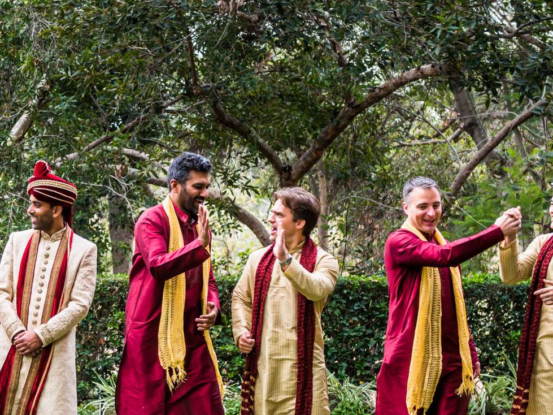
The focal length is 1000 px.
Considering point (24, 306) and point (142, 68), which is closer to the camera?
point (24, 306)

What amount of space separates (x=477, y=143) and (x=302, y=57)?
205 inches

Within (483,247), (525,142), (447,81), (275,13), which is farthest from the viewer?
(525,142)

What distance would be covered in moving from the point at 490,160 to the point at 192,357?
1222cm

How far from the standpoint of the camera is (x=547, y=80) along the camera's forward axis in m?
12.6

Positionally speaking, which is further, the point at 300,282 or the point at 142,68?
the point at 142,68

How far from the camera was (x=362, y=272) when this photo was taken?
1476 centimetres

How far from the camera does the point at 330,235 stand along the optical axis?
19.4 meters

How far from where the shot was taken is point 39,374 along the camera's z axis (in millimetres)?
6066

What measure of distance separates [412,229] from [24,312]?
2.49 metres

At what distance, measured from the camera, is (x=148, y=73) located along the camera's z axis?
10930mm

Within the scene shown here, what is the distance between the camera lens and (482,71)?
9.89m

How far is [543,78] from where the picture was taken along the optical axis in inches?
393

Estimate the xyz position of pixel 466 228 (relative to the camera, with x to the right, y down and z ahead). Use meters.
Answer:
(2.48, 0.28, 13.85)

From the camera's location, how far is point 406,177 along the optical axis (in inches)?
705

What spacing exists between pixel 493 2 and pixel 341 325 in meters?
3.92

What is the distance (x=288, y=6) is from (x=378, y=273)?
4.77 m

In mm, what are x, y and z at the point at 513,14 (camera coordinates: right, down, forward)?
(2296, -1902, 10274)

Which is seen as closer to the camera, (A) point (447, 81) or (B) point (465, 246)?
(B) point (465, 246)

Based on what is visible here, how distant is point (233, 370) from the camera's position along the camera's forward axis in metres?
11.1

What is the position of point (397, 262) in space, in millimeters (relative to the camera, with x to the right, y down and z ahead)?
(731, 338, 6347)

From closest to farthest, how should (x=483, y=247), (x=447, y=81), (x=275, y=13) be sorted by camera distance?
(x=483, y=247), (x=275, y=13), (x=447, y=81)

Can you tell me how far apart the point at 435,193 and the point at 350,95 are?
5.73 metres
